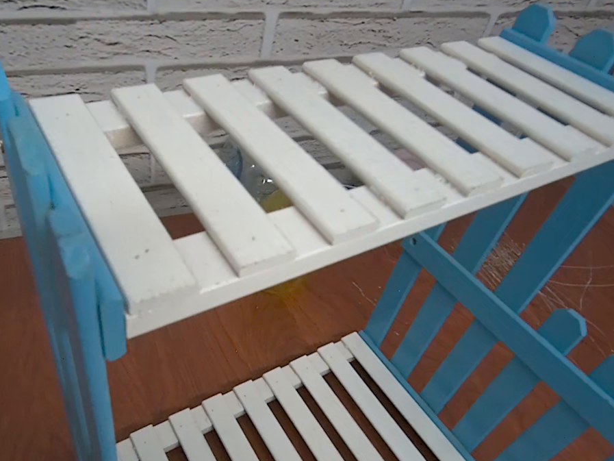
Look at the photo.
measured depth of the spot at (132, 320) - 105 mm
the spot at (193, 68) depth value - 518 mm
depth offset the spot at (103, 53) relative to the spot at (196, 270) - 339 mm
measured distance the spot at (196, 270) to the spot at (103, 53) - 421 mm
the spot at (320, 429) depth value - 383 mm
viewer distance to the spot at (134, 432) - 350 mm
